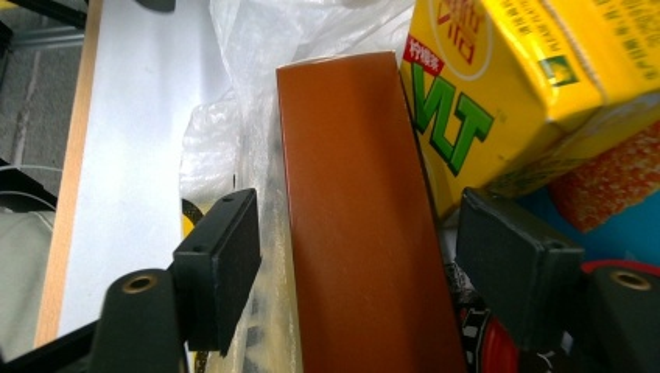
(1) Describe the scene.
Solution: A plain brown box stands between two black gripper fingers, with a yellow drink carton to its right and clear plastic wrapping to its left. A white surface with a wooden edge runs along the left side, with a grey floor beyond it. Other colourful items are partly visible at the lower right.
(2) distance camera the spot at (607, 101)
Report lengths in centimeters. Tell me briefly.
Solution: That's 6.7cm.
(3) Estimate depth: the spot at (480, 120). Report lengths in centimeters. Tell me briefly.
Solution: About 9.5cm from the camera.
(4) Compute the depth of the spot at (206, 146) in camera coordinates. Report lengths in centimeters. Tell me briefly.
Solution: I'd say 17.3cm.
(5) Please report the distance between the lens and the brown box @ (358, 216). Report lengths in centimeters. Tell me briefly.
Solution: 11.0cm.
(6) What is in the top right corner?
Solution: It is a yellow carton with green lettering and Chinese characters on it.
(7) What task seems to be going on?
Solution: The gripper seems to be picking up or placing an item among a group of packaged goods.
